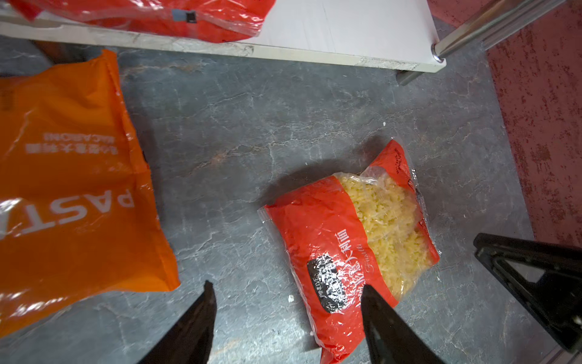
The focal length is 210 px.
**Question:** Which half of the photo would you search to find the part of the orange bag at pixel [83, 244], left or right?
**Answer:** left

**Question:** If you counted objects on each side of the photo's vertical midline, which side's count, left or right, would leave out the orange bag at pixel [83, 244]?
**Answer:** right

